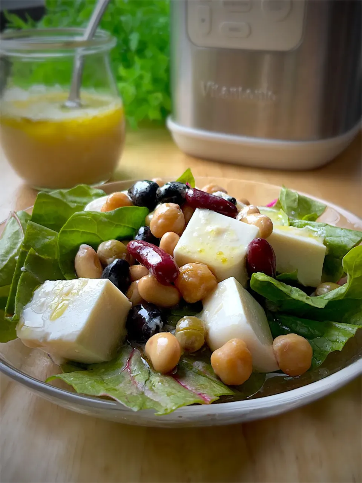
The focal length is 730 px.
Q: The green spinach leaf at (x=41, y=247) and the chickpea at (x=232, y=362): which one is nearer to the camera?
A: the chickpea
Q: Need depth of the silken tofu block at (x=75, y=319) from the camera.
A: around 20.8 centimetres
Q: Along the viewing direction, how far away is the red kidney bean at (x=210, y=202)?
A: around 24.1 centimetres
Q: what is distance of the lettuce leaf at (x=146, y=383) to the camera
A: around 19.9 centimetres
